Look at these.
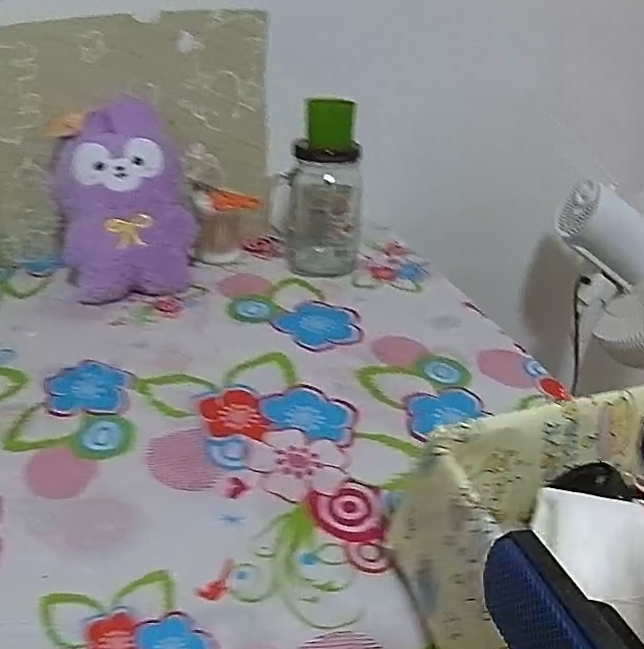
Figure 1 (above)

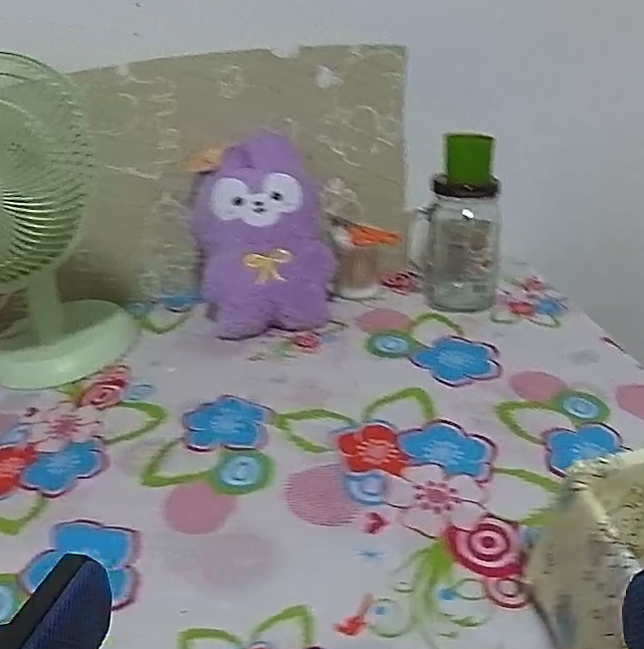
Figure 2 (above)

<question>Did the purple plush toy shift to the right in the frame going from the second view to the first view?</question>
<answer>No.</answer>
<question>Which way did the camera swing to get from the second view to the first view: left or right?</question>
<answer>Right.</answer>
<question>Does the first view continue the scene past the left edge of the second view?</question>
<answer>No.</answer>
